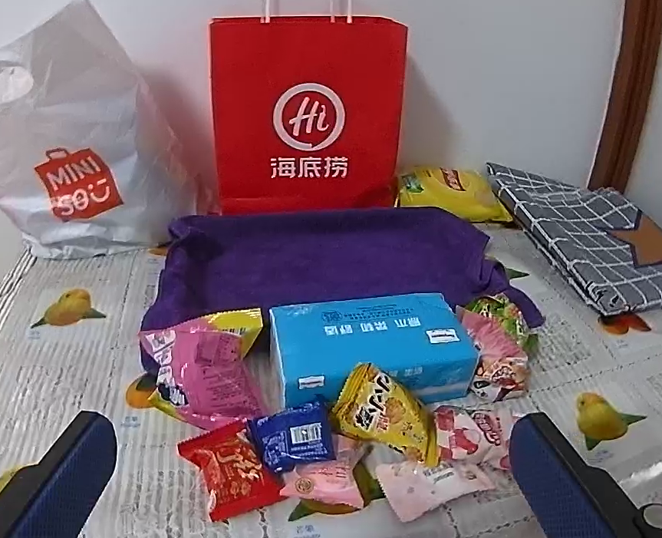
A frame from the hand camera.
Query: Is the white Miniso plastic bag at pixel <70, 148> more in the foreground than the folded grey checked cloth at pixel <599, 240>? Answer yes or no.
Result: yes
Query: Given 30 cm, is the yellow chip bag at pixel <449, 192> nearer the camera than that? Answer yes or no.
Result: no
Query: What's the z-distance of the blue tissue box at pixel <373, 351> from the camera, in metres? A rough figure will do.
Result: ~0.35 m
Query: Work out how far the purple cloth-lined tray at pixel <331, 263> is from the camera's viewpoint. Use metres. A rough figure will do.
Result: ~0.55 m
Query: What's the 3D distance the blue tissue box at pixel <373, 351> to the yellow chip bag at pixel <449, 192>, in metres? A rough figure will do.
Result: ~0.38 m
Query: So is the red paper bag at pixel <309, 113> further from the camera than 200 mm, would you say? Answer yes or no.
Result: yes
